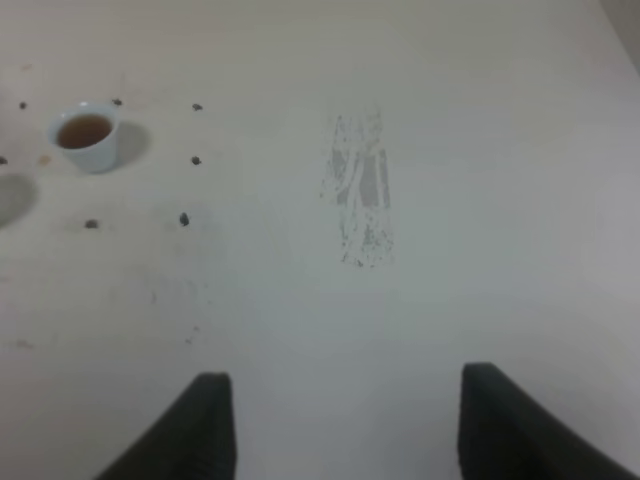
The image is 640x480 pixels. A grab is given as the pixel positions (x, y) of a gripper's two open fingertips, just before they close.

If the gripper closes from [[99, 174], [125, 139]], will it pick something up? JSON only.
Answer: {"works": false, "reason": "too_narrow"}

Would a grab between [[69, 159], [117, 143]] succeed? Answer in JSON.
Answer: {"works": false, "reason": "too_narrow"}

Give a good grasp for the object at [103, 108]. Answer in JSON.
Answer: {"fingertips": [[45, 167], [140, 135]]}

